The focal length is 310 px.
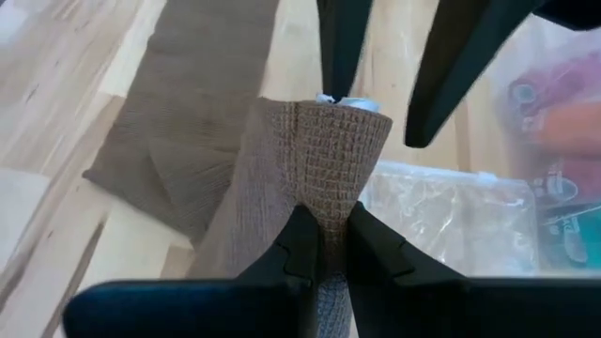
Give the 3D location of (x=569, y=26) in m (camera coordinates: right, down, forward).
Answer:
(0.123, -0.064, 0.137)

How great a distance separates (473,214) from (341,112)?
225 mm

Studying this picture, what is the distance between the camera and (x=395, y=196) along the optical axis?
251 mm

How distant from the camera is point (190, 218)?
0.214 metres

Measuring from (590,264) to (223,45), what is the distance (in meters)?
0.351

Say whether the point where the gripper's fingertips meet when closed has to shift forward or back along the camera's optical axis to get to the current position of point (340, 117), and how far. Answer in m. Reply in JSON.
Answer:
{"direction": "back", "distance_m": 0.021}

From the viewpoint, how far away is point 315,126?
9.0 centimetres

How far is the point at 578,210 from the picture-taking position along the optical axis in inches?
9.52

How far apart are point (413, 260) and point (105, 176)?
0.722ft

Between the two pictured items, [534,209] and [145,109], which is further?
[534,209]

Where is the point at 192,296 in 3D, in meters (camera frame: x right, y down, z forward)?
(-0.012, 0.014, 0.034)

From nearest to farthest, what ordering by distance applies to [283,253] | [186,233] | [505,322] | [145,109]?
[505,322], [283,253], [186,233], [145,109]

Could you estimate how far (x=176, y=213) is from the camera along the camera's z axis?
213mm

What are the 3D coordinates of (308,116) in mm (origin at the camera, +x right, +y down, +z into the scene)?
(3, -15, 91)

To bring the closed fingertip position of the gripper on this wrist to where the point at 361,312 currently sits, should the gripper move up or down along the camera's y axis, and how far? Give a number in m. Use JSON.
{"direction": "down", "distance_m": 0.020}

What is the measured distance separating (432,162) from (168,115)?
0.228 m

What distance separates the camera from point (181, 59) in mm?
263

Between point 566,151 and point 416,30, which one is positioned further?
point 416,30

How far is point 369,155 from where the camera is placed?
0.091 m

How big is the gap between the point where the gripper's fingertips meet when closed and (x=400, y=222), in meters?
0.153

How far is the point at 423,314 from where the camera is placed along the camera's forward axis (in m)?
0.047

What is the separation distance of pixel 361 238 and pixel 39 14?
32.8 cm

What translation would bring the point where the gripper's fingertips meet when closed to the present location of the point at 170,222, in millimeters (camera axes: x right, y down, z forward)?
(-100, 20, 100)

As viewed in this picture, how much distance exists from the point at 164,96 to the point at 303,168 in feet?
0.653

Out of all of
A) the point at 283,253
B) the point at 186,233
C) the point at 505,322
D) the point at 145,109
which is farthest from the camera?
the point at 145,109

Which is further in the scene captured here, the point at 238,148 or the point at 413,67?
the point at 413,67

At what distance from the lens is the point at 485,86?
12.56 inches
